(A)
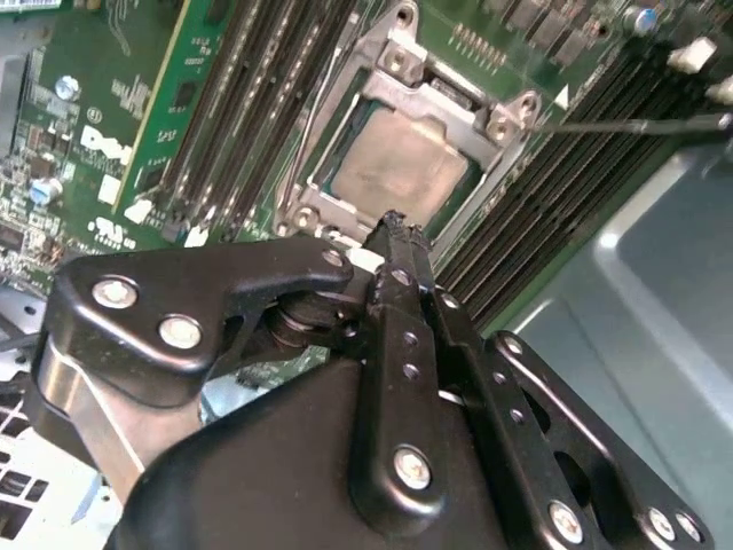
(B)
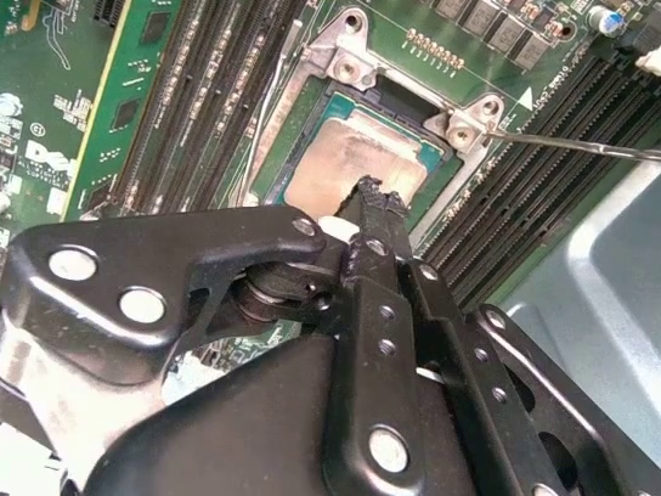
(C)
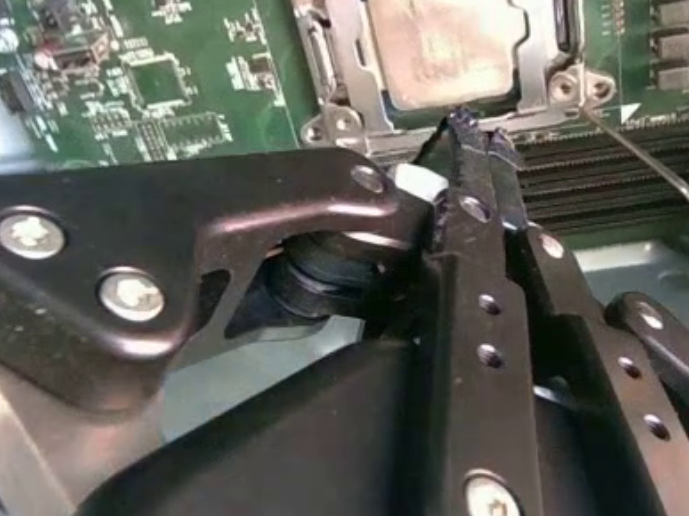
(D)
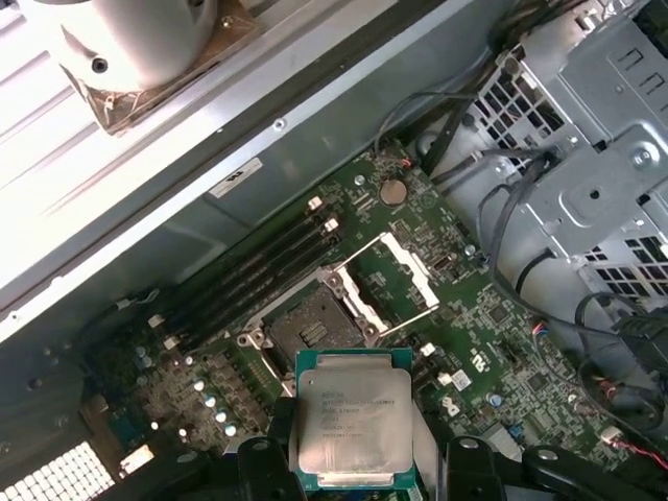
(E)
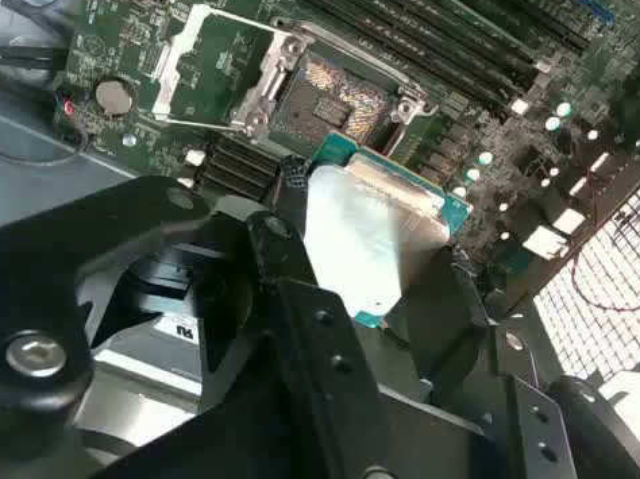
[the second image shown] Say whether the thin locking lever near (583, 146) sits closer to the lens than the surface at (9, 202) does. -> Yes.
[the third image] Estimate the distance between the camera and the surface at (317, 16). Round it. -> 21 centimetres.
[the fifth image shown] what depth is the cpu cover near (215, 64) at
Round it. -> 30 centimetres.
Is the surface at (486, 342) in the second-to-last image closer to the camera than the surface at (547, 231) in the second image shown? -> No.
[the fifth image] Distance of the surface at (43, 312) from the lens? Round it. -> 7 centimetres.
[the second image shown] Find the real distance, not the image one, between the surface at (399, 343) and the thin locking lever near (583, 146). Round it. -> 8 centimetres.
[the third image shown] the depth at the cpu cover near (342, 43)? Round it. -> 21 centimetres.
